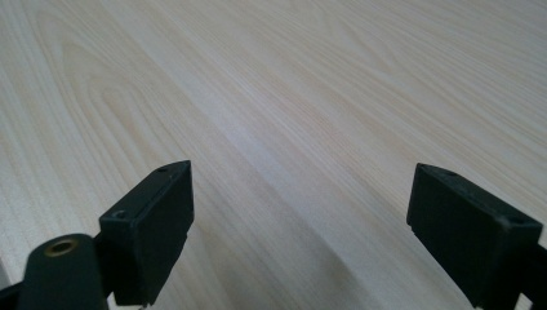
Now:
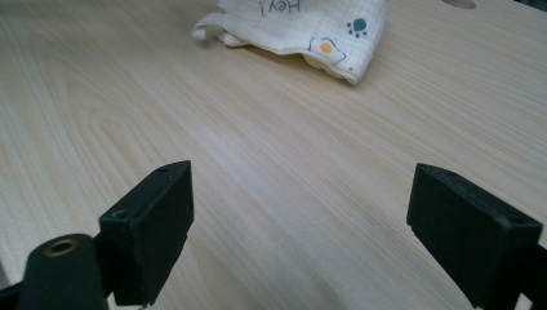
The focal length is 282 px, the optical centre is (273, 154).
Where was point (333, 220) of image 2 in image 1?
[354, 211]
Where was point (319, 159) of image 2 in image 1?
[340, 143]
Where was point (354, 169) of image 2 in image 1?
[377, 156]
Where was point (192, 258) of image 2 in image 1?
[202, 248]
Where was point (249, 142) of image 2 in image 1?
[264, 121]
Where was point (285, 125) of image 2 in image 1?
[304, 104]
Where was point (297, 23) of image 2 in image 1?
out of view
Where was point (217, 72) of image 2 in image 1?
[229, 40]
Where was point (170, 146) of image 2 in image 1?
[178, 121]
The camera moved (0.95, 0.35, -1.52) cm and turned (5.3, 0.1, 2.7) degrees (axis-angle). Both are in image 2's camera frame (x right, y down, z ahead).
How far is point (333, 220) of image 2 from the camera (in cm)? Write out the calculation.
Match in image 1: (354, 211)
Lens distortion: small
Corrected for the turn = (354, 211) rotated by (-5.3, -0.1, -2.7) degrees = (359, 235)
Shift in x = 359 - 333 = 26 px
Pixels from centre = 359 - 273 = 86 px
Depth = (focal length × move right - pixels from centre × move ahead) / shift = (282 × 0.95 - 86 × (-1.52)) / 26 = (267.9 - (-130.72)) / 26 = 398.62 / 26 = 15.3 cm
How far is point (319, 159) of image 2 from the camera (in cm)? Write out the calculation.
Match in image 1: (340, 143)
Lens distortion: small
Corrected for the turn = (340, 143) rotated by (-5.3, -0.1, -2.7) degrees = (340, 166)
Shift in x = 340 - 319 = 21 px
Pixels from centre = 340 - 273 = 67 px
Depth = (focal length × move right - pixels from centre × move ahead) / shift = (282 × 0.95 - 67 × (-1.52)) / 21 = (267.9 - (-101.84)) / 21 = 369.74 / 21 = 17.6 cm
